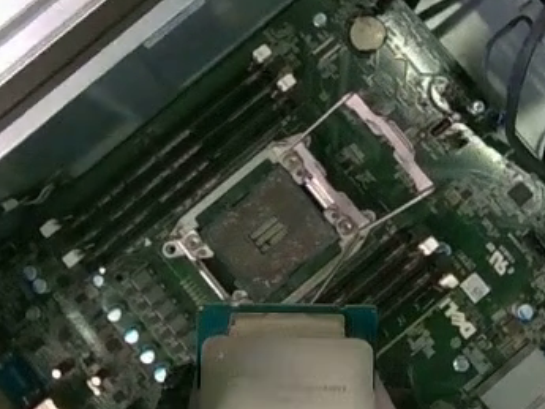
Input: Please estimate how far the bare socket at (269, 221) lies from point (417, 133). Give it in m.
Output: 0.096
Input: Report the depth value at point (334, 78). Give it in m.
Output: 0.349
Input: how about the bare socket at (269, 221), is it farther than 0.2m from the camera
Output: Yes.
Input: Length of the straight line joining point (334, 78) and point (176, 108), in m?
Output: 0.090
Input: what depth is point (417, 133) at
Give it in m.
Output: 0.351
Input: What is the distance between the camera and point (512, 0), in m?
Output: 0.363
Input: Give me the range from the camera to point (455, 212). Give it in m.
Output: 0.352
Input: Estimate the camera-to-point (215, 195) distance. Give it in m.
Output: 0.347
